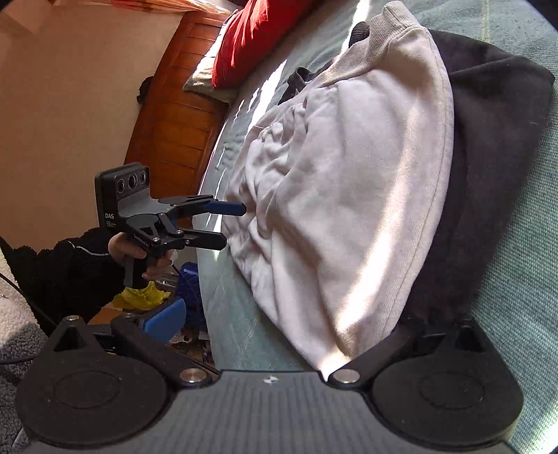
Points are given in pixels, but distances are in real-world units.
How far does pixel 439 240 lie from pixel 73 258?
1.494 ft

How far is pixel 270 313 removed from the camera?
233 millimetres

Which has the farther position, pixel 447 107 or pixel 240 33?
pixel 240 33

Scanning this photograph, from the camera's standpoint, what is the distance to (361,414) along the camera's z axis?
0.044 m

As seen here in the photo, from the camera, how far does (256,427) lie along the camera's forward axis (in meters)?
0.042

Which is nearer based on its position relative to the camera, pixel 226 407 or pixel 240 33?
pixel 226 407

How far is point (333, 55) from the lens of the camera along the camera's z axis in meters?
0.261

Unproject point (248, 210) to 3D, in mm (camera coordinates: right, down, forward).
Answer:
(-30, -44, 378)

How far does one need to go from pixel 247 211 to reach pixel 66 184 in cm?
178.1

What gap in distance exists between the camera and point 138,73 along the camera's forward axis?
132.7 centimetres

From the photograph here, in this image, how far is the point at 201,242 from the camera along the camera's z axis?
26.9 centimetres

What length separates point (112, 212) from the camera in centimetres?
27.5

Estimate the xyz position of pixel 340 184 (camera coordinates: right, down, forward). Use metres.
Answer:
(0.048, -0.039, 0.170)

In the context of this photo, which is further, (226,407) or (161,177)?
(161,177)

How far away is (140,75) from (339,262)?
186.7cm

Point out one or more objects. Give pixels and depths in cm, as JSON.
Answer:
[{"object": "dark garment", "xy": [488, 174], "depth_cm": 8.3}]

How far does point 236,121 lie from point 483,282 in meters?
1.001

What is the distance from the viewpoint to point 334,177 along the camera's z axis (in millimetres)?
176
